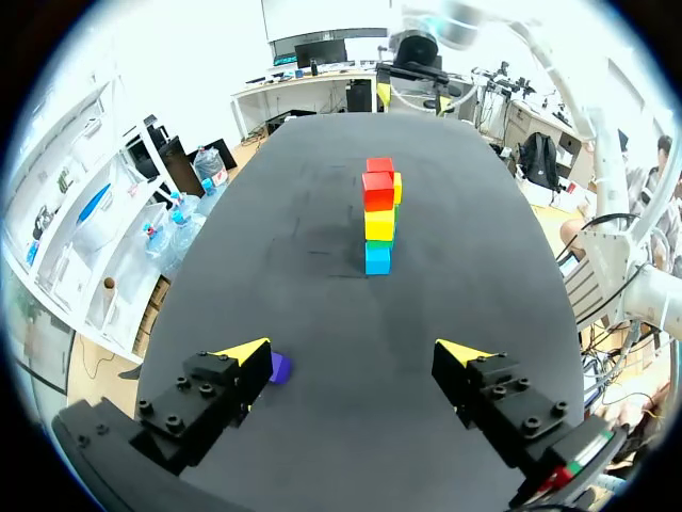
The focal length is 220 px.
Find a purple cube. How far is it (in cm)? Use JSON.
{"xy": [280, 363], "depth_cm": 20.4}
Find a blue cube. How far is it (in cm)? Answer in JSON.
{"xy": [377, 256], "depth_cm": 27.2}
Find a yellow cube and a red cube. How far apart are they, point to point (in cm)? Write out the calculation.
Yellow cube: at (379, 223), depth: about 23.0 cm
Red cube: at (377, 184), depth: about 21.5 cm
Gap across the image: about 3.8 cm
Depth gap = 23.0 - 21.5 = 1.5 cm
Distance = sqrt(gap across the image^2 + depth gap^2) = sqrt(3.8^2 + 1.5^2) = 4.1 cm
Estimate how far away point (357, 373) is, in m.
0.221
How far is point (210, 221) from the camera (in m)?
0.386
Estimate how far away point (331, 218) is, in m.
0.359
